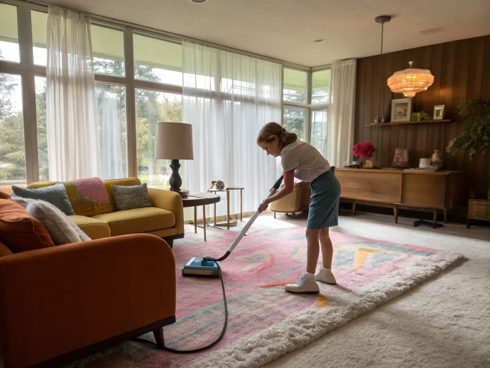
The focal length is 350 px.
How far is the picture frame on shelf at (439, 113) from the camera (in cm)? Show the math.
Edges: (438, 104), (438, 119)
Physical span ≈ 20.4 cm
Span in the image = 119 - 104 = 15 px
Distance = focal length × physical span / span in the image = 350 × 20.4 / 15 = 476.0 cm
